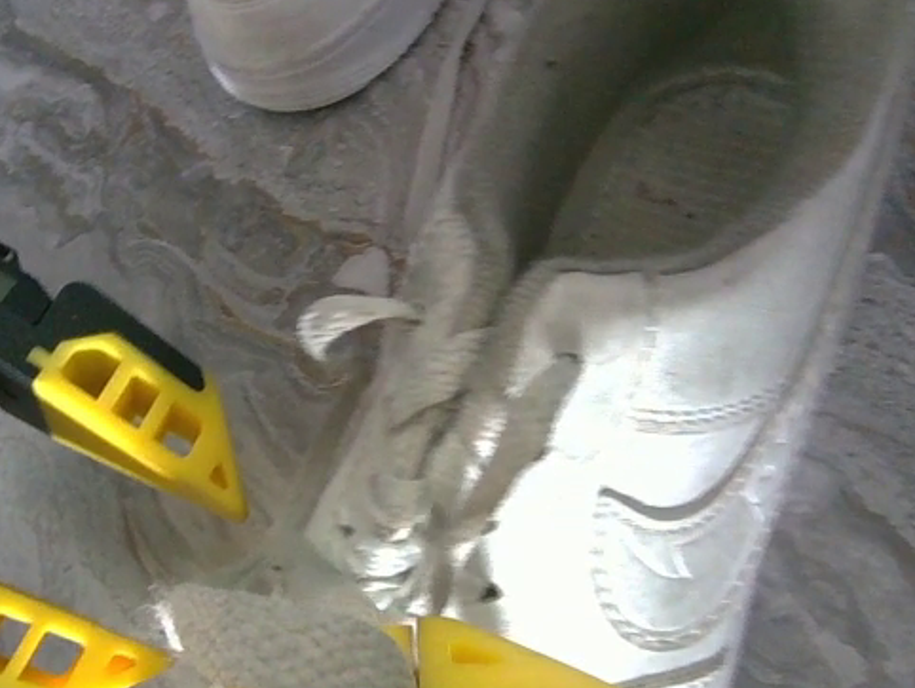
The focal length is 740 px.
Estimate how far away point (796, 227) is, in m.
0.113
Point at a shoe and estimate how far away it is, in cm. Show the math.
Location: (308, 8)
Edges: (192, 17), (431, 17)
Apparent span = 431 − 192 = 239 px
Physical span ≈ 8.2 cm
Distance = focal length × physical span ÷ apparent span = 740 × 8.2 ÷ 239 = 25.4 cm
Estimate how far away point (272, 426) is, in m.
0.232
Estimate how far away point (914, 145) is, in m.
0.199
